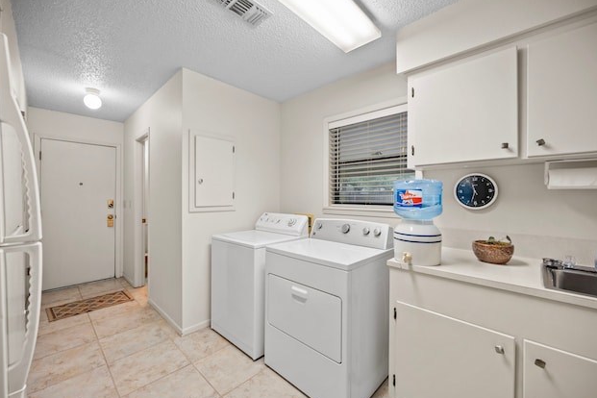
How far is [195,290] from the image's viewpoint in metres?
2.43

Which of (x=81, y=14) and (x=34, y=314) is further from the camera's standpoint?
(x=81, y=14)

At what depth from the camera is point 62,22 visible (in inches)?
68.2

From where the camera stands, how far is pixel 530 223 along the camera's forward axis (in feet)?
5.06

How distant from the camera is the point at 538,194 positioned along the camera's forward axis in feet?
4.95

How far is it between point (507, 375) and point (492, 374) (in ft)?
0.18

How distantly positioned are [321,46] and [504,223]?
5.93 feet

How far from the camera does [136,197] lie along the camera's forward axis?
3.57 meters

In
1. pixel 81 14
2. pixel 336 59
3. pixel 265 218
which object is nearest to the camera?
pixel 81 14

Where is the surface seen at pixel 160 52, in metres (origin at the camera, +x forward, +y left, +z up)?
(2.08, 1.14, 1.20)

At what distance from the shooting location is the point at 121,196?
13.3 feet

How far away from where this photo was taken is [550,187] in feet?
4.41

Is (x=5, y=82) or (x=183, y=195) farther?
(x=183, y=195)

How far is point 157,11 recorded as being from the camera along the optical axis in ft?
5.31

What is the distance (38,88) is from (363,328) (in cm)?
402

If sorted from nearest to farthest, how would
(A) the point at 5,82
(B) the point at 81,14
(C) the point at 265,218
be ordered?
(A) the point at 5,82 → (B) the point at 81,14 → (C) the point at 265,218

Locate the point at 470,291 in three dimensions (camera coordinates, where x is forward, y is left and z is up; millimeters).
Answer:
(1269, -864, -467)

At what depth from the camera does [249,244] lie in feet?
6.73

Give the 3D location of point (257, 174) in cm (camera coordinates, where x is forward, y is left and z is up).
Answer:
(298, 49, 29)

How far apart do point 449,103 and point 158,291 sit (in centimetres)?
324

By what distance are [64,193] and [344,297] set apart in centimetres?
424

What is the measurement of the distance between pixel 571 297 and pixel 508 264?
44 centimetres

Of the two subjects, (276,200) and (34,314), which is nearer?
(34,314)
